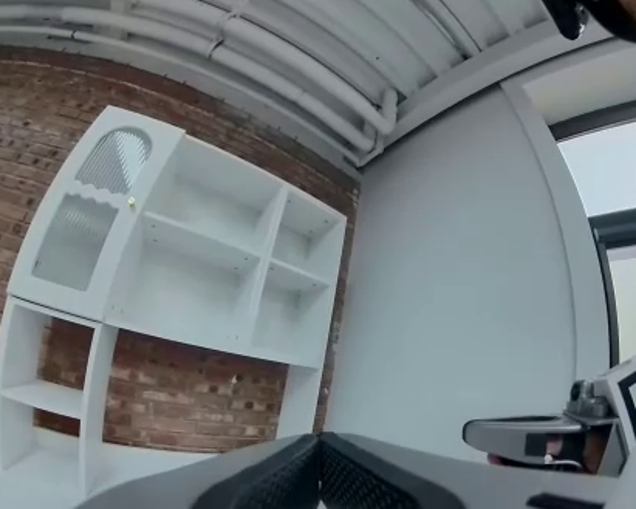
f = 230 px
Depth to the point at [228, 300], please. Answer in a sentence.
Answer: The point at [228, 300] appears at a camera distance of 86.6 cm.
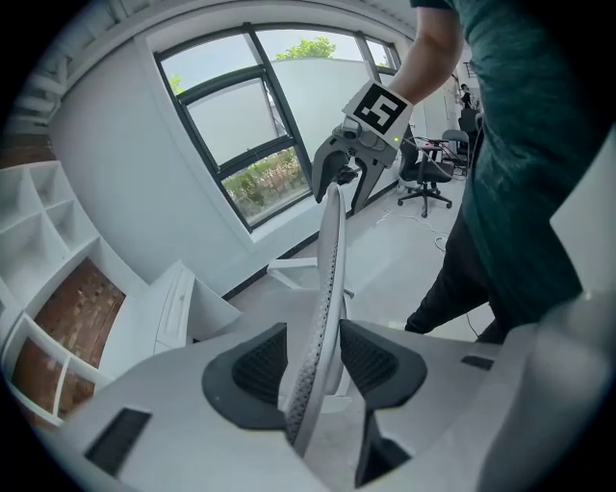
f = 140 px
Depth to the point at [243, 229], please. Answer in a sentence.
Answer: The point at [243, 229] appears at a camera distance of 122.4 cm.
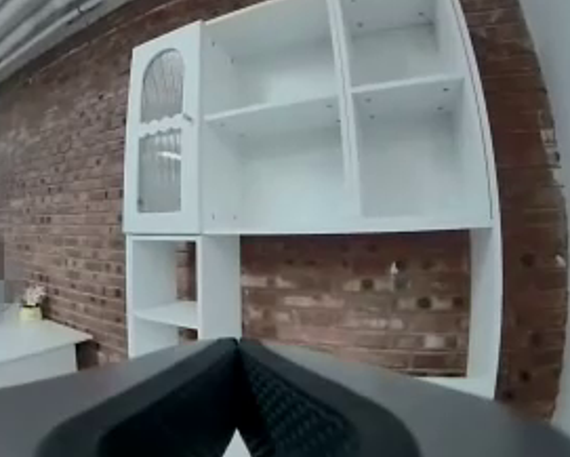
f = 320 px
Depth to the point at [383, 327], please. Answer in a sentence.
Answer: The point at [383, 327] appears at a camera distance of 98.3 cm.
